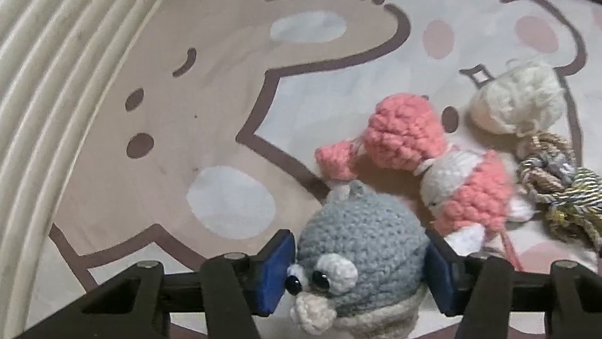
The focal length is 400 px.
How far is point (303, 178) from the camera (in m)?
0.261
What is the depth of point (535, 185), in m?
0.243
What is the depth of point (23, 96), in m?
0.205
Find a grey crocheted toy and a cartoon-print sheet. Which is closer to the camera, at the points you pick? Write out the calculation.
Grey crocheted toy: pixel (356, 261), depth ≈ 12.0 cm
Cartoon-print sheet: pixel (231, 88), depth ≈ 30.0 cm
Compare the depths: 12.0 < 30.0
Closer to the camera: grey crocheted toy
